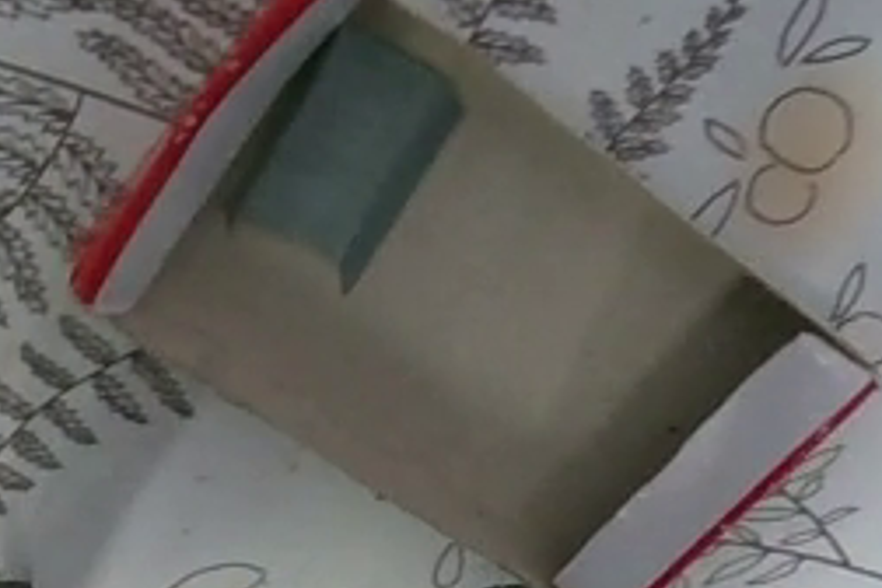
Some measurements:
More than 80 millimetres wide: is that true of the cardboard tray at (554, 376)? Write 1 for yes and 0 for no.
Answer: 0
Can you tell how far the cardboard tray at (554, 376) is from the camera, in millimetres?
Answer: approx. 139 millimetres
Please tell me how long the cardboard tray at (554, 376) is. Give it in millimetres.
Answer: approx. 69 millimetres
